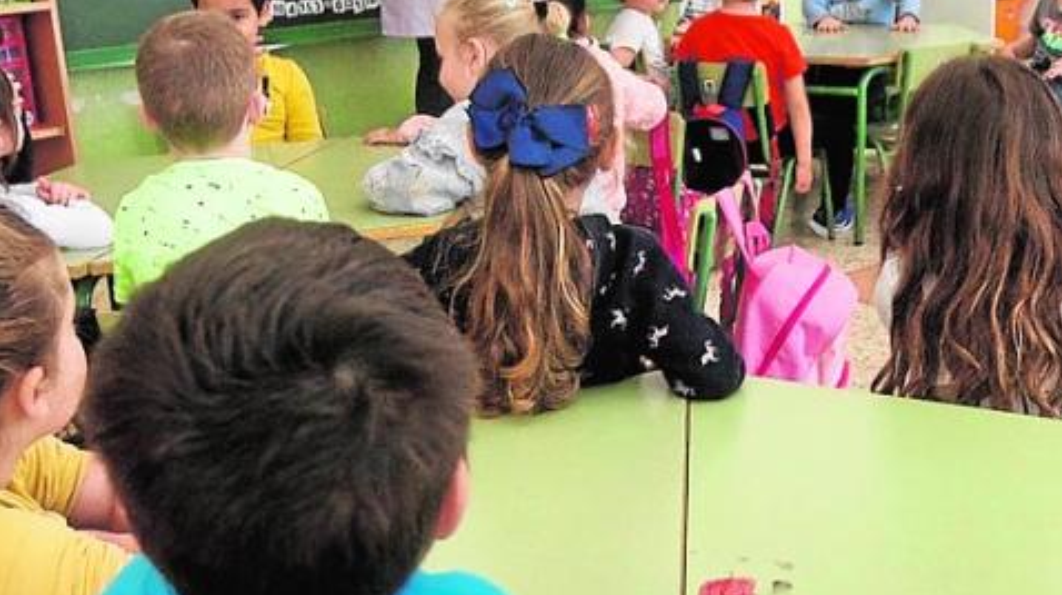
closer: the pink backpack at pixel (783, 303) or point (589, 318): Point (589, 318)
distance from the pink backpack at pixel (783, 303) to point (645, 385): 0.38 metres
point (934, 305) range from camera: 2.39 metres
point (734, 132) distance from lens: 4.72 metres
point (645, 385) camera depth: 2.23 metres
